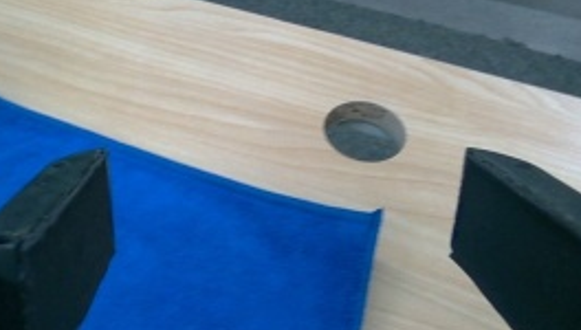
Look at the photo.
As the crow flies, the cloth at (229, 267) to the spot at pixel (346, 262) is 6 cm.
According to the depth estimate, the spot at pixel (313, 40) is 35 cm from the camera.
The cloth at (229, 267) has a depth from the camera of 23 cm.
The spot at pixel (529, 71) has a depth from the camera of 124 cm.
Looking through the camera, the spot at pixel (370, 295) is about 23 cm away.
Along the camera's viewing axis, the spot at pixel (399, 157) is 29 cm out.
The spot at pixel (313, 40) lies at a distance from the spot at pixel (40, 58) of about 20 cm.
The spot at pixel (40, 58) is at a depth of 32 cm.
